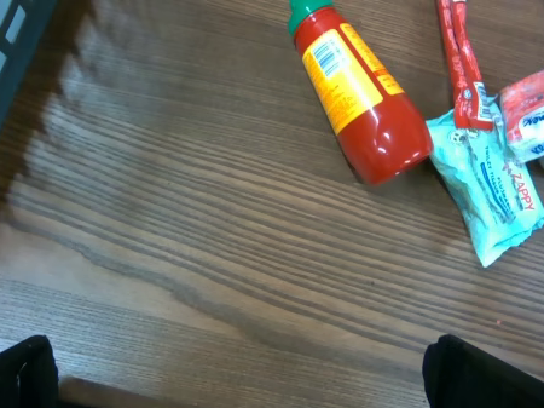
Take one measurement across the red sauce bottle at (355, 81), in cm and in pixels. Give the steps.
Physical size ≈ 5.2 cm
Endpoints: (320, 99), (384, 67)
Size in pixels = √((384 - 320)² + (99 - 67)²) = 72 px
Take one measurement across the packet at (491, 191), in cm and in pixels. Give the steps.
Physical size ≈ 10.4 cm
Endpoints: (462, 128), (517, 245)
Size in pixels = √((517 - 462)² + (245 - 128)²) = 129 px
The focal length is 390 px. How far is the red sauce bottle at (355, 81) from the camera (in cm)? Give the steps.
Depth = focal length × physical size / size in pixels = 390 × 5.2 / 72 = 28.2 cm
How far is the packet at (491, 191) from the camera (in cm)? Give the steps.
Depth = focal length × physical size / size in pixels = 390 × 10.4 / 129 = 31.4 cm
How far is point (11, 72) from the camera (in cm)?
31.1
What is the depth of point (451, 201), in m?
0.34
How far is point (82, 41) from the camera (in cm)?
34.1
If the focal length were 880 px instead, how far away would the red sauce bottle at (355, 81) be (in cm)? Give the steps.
Depth = focal length × physical size / size in pixels = 880 × 5.2 / 72 = 63.6 cm
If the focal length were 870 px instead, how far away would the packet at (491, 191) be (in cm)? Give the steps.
Depth = focal length × physical size / size in pixels = 870 × 10.4 / 129 = 70.1 cm
